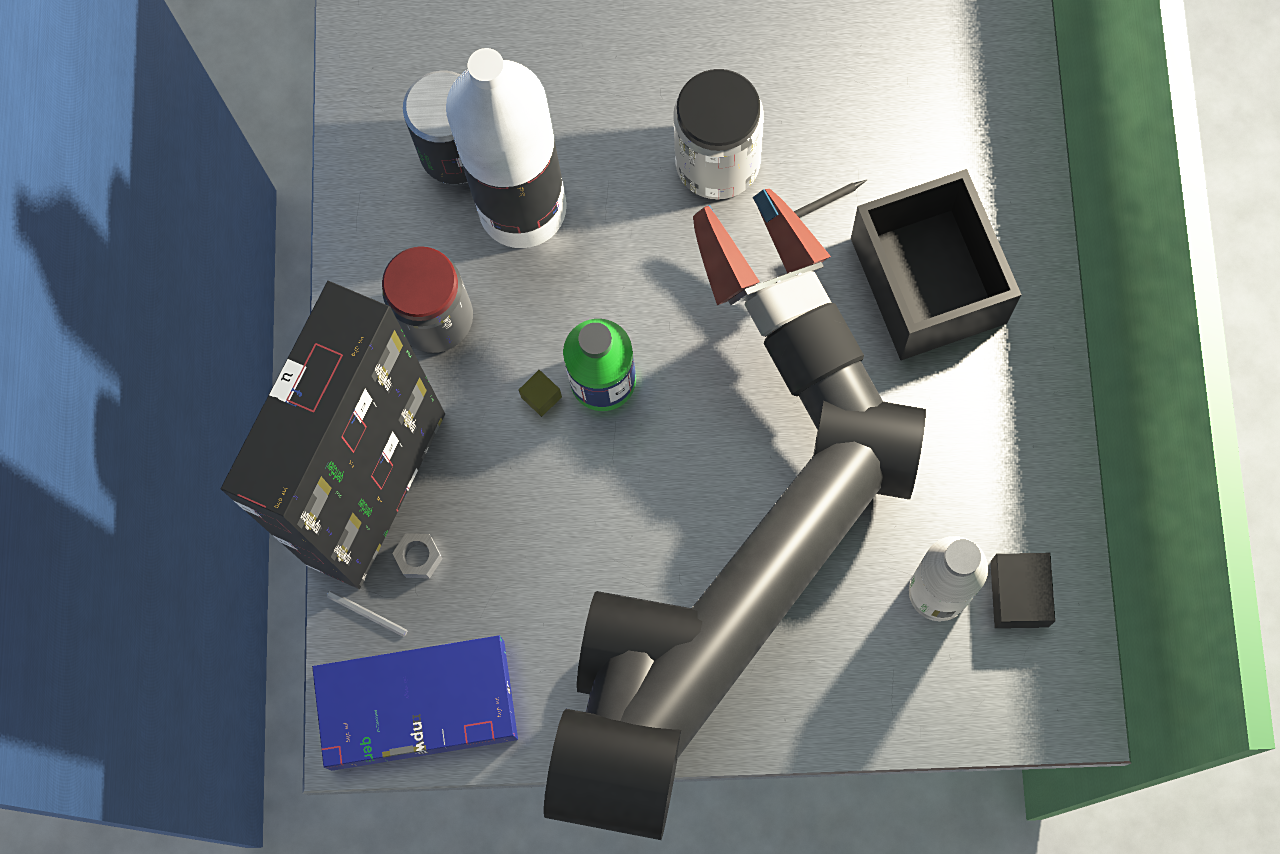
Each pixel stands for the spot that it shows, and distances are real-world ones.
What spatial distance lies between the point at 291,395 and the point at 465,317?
33.5cm

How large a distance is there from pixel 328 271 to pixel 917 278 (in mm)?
579

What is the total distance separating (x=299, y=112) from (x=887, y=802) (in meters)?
1.317

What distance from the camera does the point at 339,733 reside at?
164.0cm

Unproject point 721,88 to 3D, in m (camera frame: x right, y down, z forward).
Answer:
(0.076, -0.315, 1.695)

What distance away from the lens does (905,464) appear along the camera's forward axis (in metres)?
1.604

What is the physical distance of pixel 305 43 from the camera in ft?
9.034

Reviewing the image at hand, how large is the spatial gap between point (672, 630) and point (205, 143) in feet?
3.735

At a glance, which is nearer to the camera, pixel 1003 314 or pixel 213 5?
pixel 1003 314

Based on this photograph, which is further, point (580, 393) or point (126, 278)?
point (126, 278)

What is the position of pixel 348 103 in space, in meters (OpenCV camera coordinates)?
(-0.296, -0.328, 1.846)

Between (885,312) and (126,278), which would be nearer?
(885,312)

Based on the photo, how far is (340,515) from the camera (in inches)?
61.12

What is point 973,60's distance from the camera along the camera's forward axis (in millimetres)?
1834

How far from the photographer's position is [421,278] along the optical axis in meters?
1.680

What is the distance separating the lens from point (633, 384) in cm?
173.9

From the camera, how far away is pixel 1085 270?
6.324 ft
